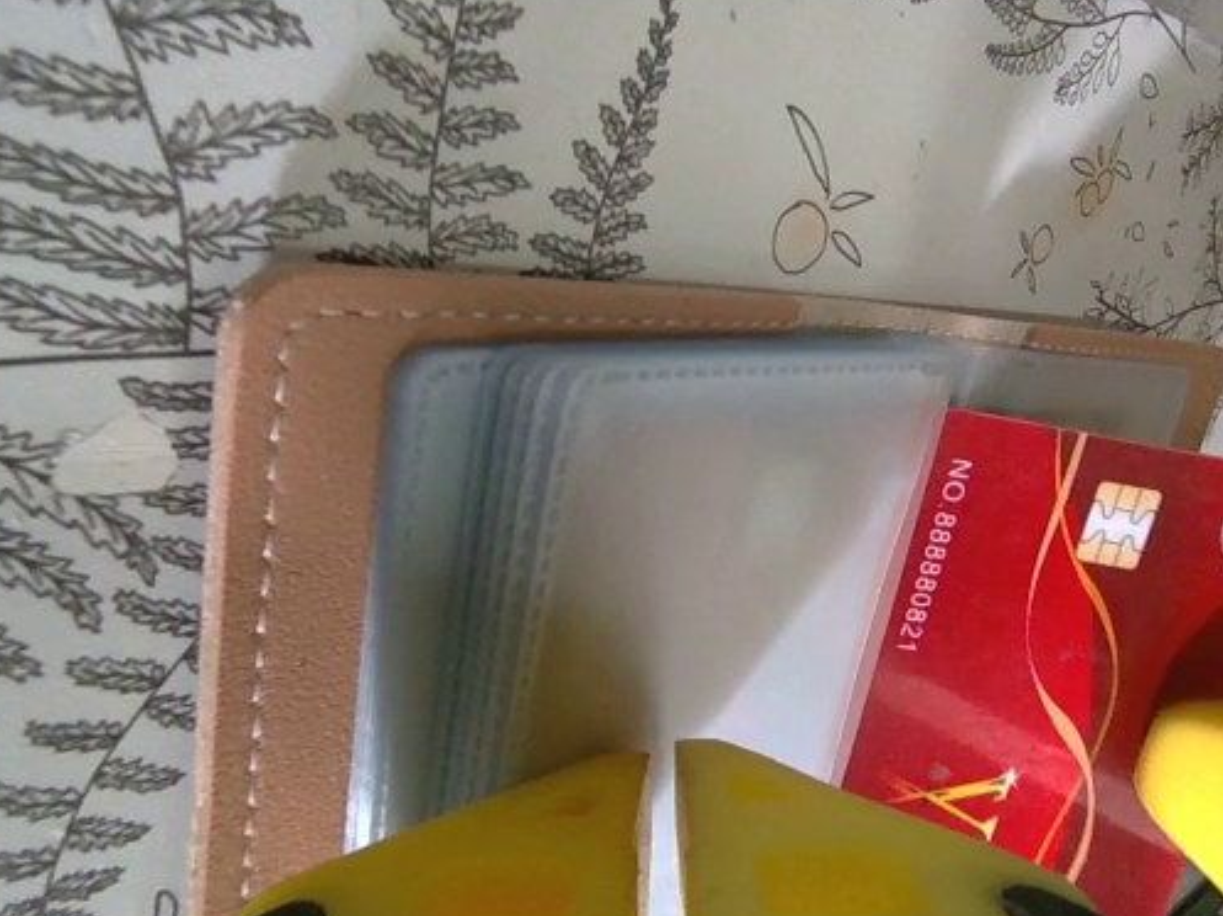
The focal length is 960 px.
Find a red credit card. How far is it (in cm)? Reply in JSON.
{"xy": [1091, 579], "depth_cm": 12.0}
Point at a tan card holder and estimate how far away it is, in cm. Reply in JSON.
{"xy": [316, 333], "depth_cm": 6.4}
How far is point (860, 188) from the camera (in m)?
0.106
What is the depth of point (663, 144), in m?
0.086
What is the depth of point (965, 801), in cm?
12.9
